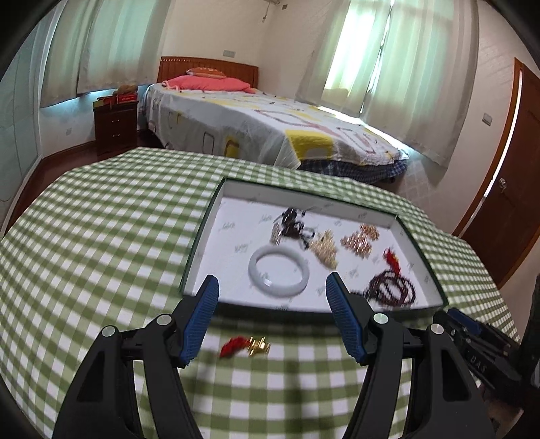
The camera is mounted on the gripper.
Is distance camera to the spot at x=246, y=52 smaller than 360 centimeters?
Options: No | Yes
Yes
